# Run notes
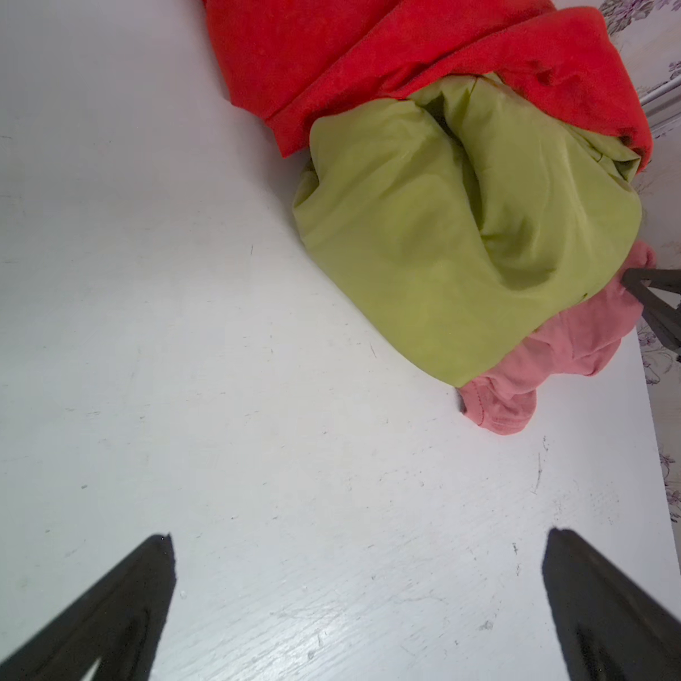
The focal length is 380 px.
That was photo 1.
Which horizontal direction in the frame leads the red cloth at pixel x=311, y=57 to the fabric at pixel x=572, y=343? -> right
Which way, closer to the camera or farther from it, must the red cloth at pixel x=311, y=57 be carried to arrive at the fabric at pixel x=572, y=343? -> farther
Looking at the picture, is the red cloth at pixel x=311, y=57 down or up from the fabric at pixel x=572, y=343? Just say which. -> up
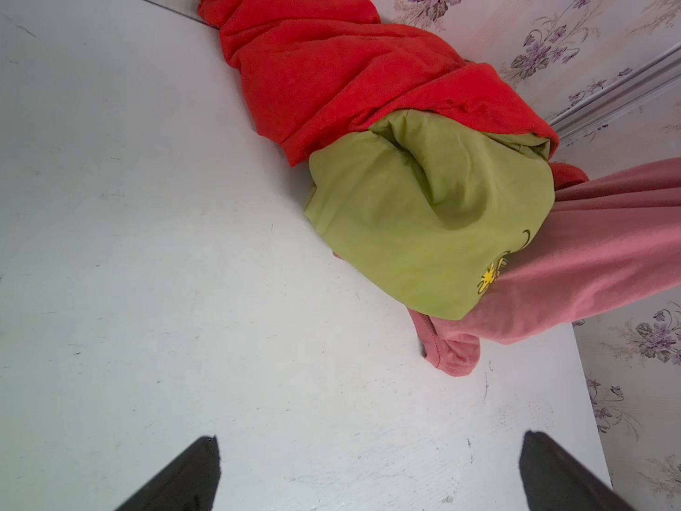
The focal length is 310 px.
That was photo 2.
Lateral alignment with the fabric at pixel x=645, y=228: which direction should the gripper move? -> right
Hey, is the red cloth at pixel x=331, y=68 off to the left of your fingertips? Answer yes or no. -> Yes.
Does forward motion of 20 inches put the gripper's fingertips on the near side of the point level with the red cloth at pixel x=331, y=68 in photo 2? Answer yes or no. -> No.
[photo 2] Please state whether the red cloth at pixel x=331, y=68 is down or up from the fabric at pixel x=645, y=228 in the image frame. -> up
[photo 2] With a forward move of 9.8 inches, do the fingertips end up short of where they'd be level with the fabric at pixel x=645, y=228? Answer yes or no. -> No.
